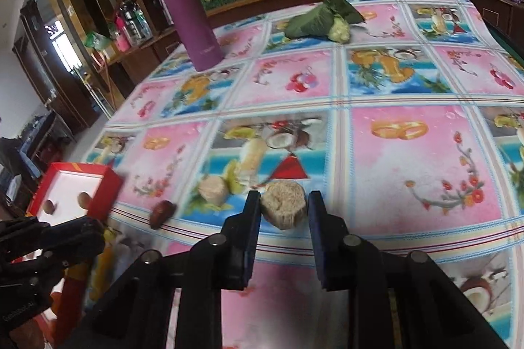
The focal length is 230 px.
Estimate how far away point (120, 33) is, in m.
1.275
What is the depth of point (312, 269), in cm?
12.6
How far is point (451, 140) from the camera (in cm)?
15.7
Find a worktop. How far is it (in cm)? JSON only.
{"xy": [413, 156], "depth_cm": 16.0}
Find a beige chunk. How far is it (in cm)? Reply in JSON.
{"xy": [283, 204], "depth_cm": 11.7}
